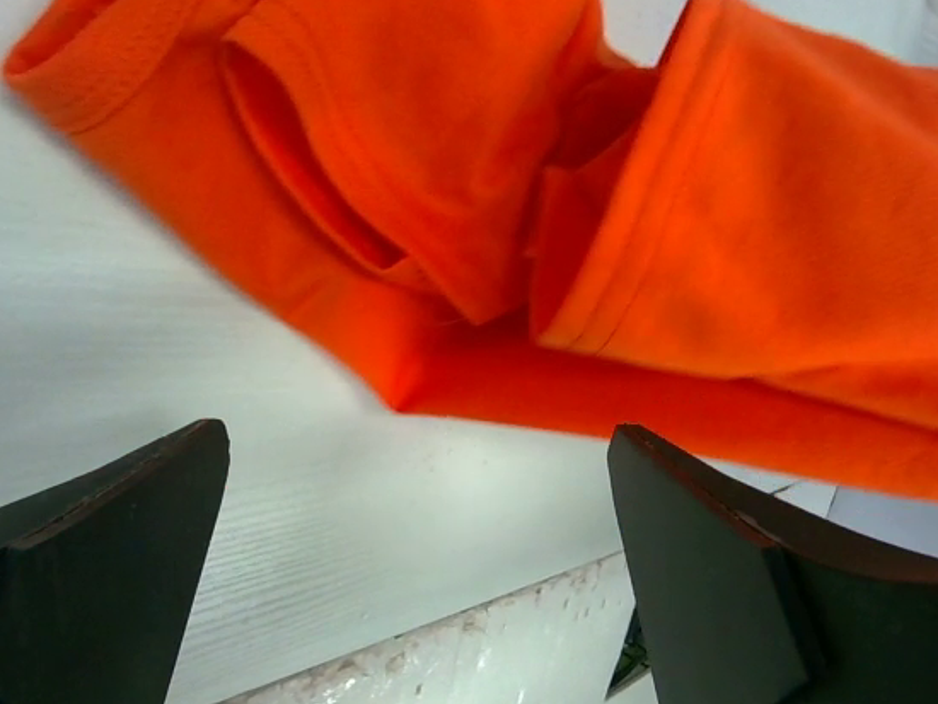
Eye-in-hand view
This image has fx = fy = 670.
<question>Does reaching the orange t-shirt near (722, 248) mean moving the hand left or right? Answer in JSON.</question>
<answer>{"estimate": "right"}</answer>
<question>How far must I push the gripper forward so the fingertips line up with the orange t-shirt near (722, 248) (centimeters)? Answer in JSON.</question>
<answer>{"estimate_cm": 4.5}</answer>
